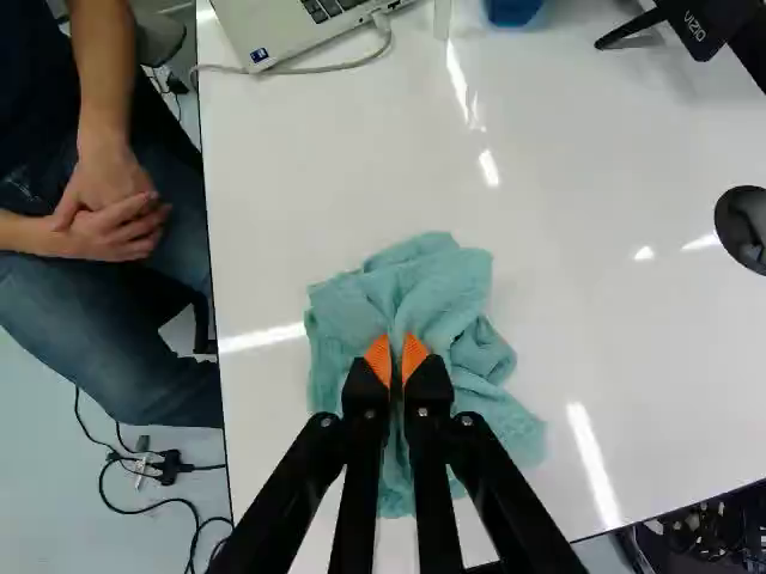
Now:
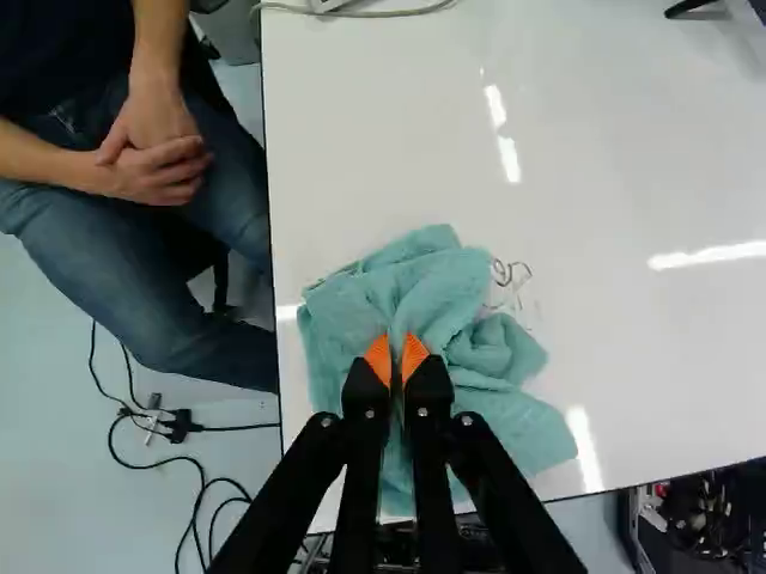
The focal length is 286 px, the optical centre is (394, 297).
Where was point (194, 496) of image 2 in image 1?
[190, 538]
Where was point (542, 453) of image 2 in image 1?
hidden
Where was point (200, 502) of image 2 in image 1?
[196, 544]
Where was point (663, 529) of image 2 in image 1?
[660, 531]
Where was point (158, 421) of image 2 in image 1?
[147, 463]
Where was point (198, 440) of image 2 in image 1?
[188, 480]
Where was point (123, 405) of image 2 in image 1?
[111, 450]
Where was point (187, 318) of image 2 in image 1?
[159, 369]
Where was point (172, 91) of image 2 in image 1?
[122, 151]
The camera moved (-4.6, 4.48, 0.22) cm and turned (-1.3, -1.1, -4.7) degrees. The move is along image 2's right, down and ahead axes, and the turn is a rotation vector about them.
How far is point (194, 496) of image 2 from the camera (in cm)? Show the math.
Same point in image 1: (190, 538)
Lens distortion: too large to triangulate
Estimated depth ~ 92.1 cm
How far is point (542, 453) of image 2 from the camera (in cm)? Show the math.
Same point in image 1: hidden, so can't triangulate
Estimated depth ~ 19.7 cm
